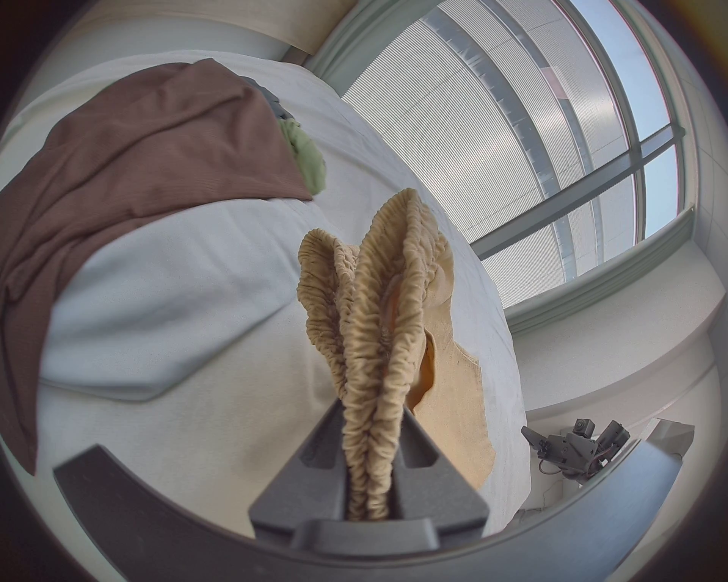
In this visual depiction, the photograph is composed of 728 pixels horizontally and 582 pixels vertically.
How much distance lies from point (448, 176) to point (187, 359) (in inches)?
53.59

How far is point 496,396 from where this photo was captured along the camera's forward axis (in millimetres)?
452

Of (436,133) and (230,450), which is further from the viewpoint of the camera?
(436,133)

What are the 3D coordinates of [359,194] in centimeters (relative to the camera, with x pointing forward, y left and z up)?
(35.3, 0.9, 18.8)

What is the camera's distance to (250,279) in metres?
0.131

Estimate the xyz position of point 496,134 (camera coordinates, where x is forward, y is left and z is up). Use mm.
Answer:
(790, -750, 897)

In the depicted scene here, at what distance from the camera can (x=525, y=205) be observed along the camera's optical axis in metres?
1.056

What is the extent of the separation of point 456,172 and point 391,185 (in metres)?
0.827

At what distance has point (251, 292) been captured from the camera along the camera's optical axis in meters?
0.134

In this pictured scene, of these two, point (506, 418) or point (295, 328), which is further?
point (506, 418)

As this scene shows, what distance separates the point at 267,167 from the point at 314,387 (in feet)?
0.690

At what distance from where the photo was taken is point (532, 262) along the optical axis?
4.089 feet

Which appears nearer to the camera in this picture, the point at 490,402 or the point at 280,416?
the point at 280,416

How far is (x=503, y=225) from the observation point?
3.995 feet

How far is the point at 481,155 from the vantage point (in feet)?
2.954

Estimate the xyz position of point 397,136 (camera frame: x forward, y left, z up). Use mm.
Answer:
(920, -189, 874)

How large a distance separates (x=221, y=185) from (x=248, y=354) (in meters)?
0.132

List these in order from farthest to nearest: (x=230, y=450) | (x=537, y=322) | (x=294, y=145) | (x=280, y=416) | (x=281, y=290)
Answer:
(x=537, y=322) > (x=294, y=145) > (x=281, y=290) > (x=280, y=416) > (x=230, y=450)

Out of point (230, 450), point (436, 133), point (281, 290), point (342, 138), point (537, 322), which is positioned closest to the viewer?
point (230, 450)

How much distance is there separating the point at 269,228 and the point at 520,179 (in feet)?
4.914

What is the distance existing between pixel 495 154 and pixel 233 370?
1444 millimetres

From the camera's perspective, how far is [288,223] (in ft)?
0.532

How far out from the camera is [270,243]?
0.475 feet
